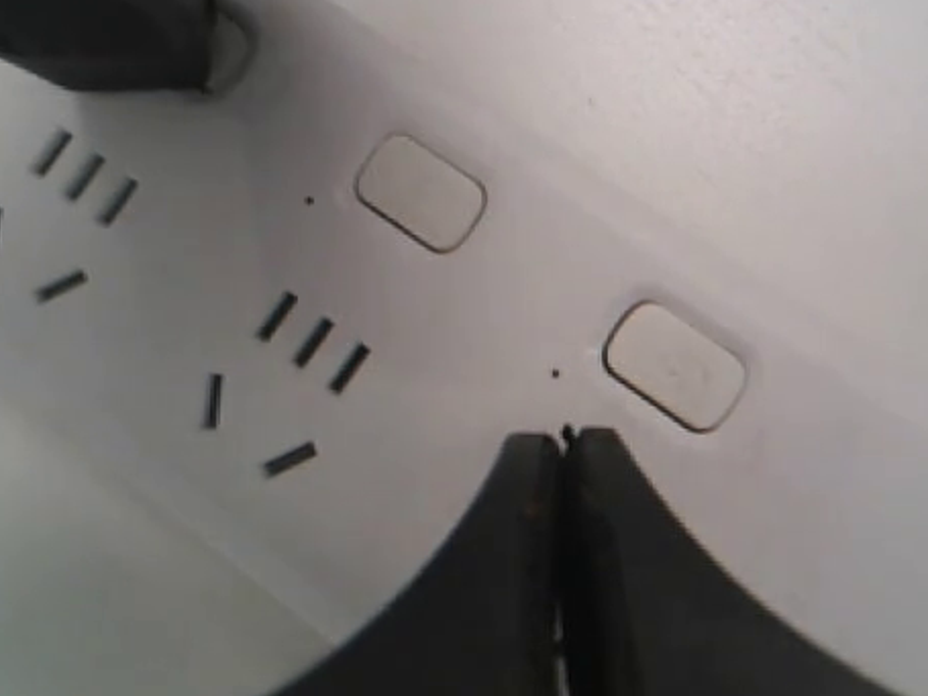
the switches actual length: 2.1 centimetres.
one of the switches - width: 1.3 centimetres.
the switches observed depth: 14.8 centimetres.
